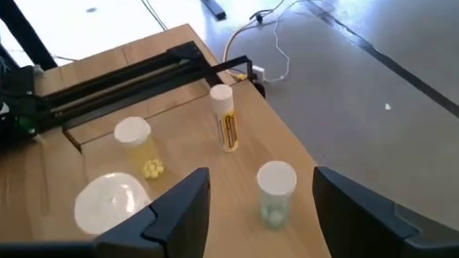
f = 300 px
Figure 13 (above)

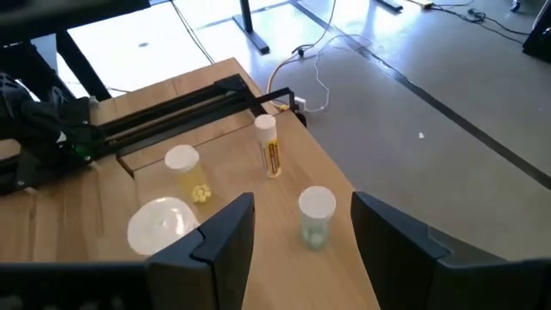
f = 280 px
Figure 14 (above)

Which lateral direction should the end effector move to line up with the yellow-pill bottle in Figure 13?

left

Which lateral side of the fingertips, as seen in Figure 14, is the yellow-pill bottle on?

left

